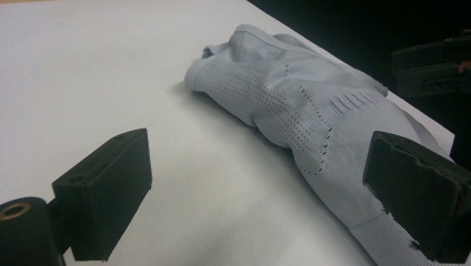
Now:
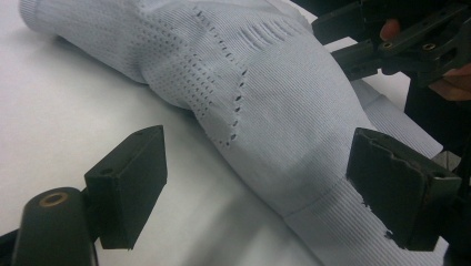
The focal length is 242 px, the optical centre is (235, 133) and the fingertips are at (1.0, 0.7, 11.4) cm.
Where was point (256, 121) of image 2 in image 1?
[336, 161]
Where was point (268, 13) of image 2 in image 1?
[348, 89]
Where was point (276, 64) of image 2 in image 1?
[352, 125]
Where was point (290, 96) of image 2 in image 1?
[361, 148]
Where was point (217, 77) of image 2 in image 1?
[311, 130]
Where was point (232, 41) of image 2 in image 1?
[323, 108]
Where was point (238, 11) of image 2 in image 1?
[327, 89]
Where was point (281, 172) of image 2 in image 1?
[351, 196]
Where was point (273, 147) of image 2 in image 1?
[346, 177]
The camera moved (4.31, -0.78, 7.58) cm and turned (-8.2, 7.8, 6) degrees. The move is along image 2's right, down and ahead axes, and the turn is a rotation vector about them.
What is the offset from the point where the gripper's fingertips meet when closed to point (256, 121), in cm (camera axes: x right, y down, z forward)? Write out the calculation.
Same point in image 1: (336, 161)
Lens distortion: small
With the camera's turn undone = (336, 161) rotated by (8.2, -7.8, -6) degrees = (299, 117)
Disparity in x = 299 − 256 = 43 px
Pixels from centre = 299 − 235 = 64 px
Depth = (focal length × move right − pixels from centre × move ahead) ÷ disparity = (242 × 4.31 − 64 × 7.58) ÷ 43 = (1043.02 − 485.12) ÷ 43 = 557.9 ÷ 43 = 13.0 cm
Right of the camera = (x − centre x) × depth ÷ focal length = (256 − 235) × 13.0 ÷ 242 = 1.1 cm
Down from the camera = (y − centre y) × depth ÷ focal length = (121 − 133) × 13.0 ÷ 242 = -0.6 cm
From the fingertips = (right, down, depth) − fingertips = (1.1, -0.6, 13.0) − (1.0, 0.7, 11.4) = (0.1, -1.3, 1.6) cm
Between the fingers? no
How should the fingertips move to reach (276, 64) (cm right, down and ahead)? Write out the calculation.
Same point in image 1: (352, 125)
Lens distortion: small
With the camera's turn undone = (352, 125) rotated by (8.2, -7.8, -6) degrees = (312, 81)
Disparity in x = 312 − 276 = 36 px
Pixels from centre = 312 − 235 = 77 px
Depth = (focal length × move right − pixels from centre × move ahead) ÷ disparity = (242 × 4.31 − 77 × 7.58) ÷ 36 = (1043.02 − 583.66) ÷ 36 = 459.36 ÷ 36 = 12.8 cm
Right of the camera = (x − centre x) × depth ÷ focal length = (276 − 235) × 12.8 ÷ 242 = 2.2 cm
Down from the camera = (y − centre y) × depth ÷ focal length = (64 − 133) × 12.8 ÷ 242 = -3.6 cm
From the fingertips = (right, down, depth) − fingertips = (2.2, -3.6, 12.8) − (1.0, 0.7, 11.4) = (1.2, -4.3, 1.4) cm
Between the fingers? no
